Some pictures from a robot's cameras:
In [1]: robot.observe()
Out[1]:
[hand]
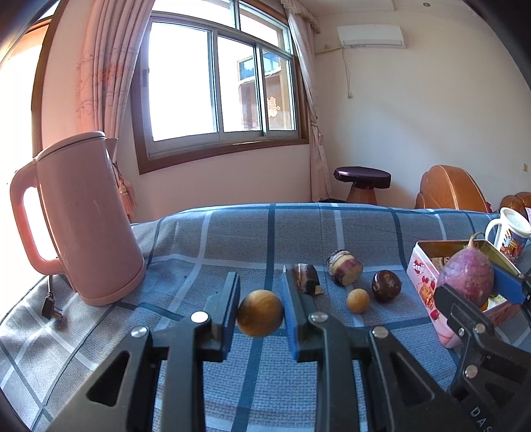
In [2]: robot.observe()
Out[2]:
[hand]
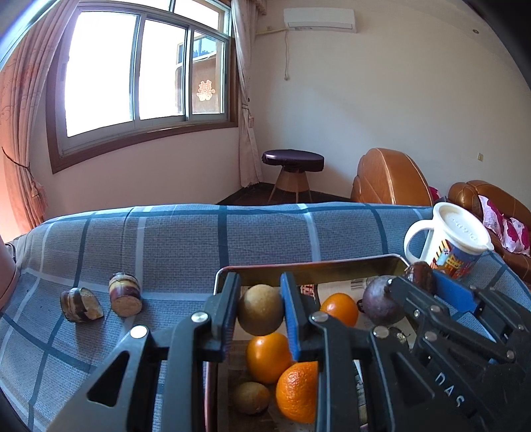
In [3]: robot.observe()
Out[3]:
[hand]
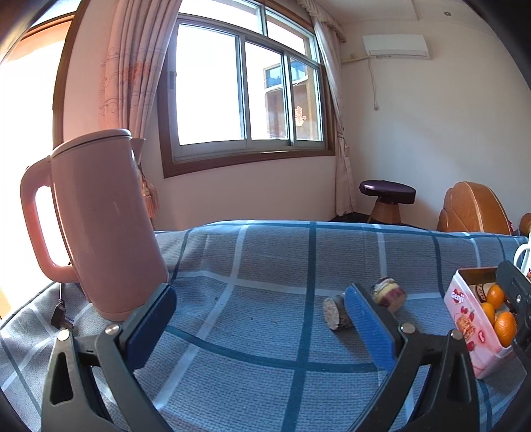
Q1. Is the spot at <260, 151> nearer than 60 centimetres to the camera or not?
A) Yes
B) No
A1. B) No

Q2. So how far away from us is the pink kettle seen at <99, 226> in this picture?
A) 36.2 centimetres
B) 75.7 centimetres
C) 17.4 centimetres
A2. C) 17.4 centimetres

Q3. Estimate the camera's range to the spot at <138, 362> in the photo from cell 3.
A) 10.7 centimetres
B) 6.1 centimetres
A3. B) 6.1 centimetres

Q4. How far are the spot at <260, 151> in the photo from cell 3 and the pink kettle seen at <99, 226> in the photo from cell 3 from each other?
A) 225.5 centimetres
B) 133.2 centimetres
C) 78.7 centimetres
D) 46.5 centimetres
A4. B) 133.2 centimetres

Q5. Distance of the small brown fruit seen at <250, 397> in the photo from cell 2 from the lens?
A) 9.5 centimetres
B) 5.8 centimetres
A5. A) 9.5 centimetres

